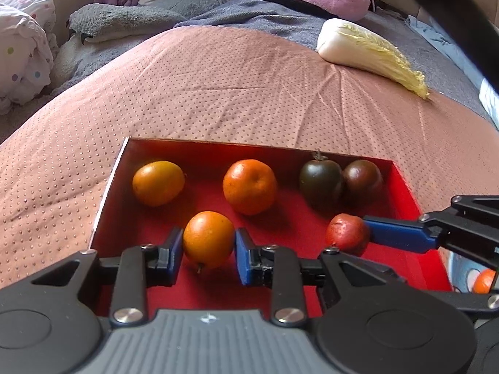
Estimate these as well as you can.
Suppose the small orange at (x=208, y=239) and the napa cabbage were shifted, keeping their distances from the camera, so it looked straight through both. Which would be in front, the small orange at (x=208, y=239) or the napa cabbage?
the small orange
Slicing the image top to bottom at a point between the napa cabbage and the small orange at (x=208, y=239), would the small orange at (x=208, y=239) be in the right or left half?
left
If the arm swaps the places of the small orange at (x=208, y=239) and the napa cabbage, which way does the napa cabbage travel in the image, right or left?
left
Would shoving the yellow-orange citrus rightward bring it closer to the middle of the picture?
yes
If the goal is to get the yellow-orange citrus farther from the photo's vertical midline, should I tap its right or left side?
right
